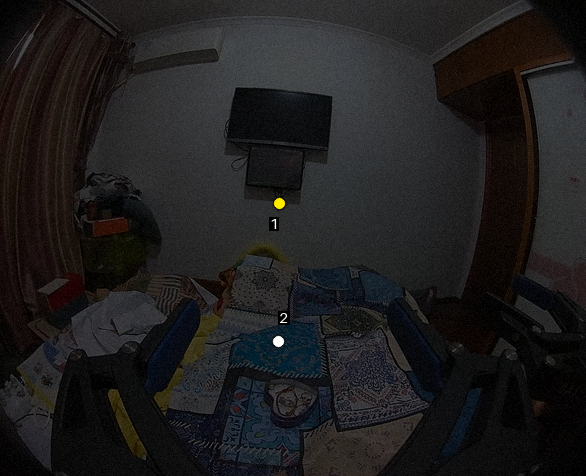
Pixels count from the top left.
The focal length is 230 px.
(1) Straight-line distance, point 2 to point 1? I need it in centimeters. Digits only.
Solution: 124
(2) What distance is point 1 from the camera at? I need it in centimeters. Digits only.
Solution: 165
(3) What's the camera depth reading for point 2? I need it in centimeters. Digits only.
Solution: 52
